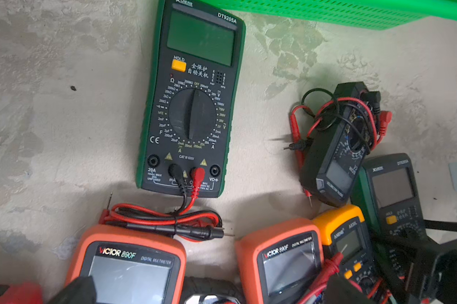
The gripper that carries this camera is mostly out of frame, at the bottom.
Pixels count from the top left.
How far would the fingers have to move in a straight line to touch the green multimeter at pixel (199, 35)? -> approximately 19.6 centimetres
